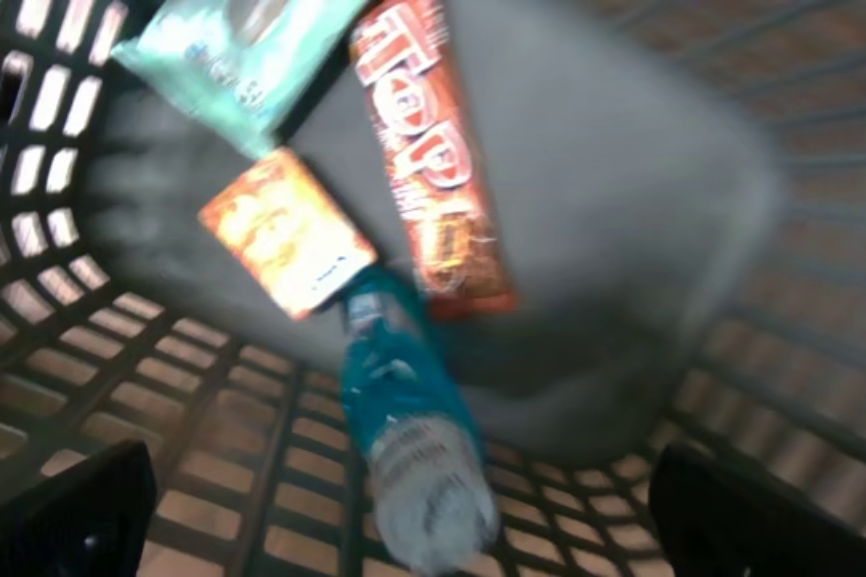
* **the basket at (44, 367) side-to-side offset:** left: 133 mm
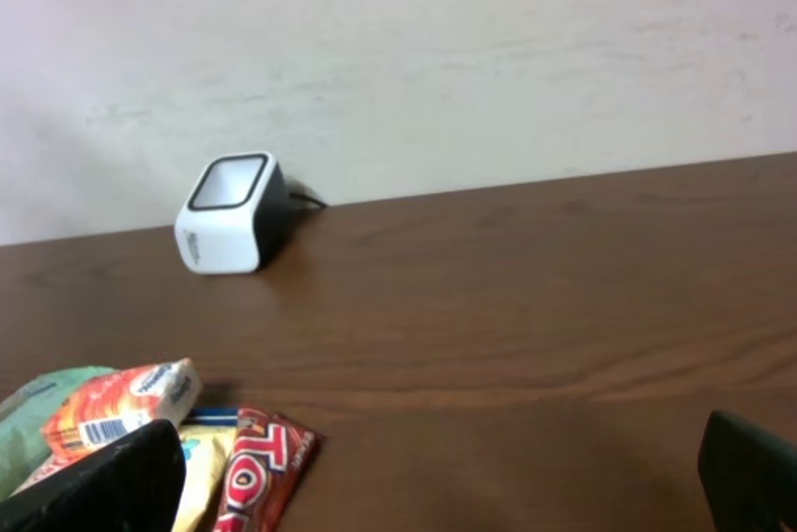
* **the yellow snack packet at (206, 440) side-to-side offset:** left: 131 mm
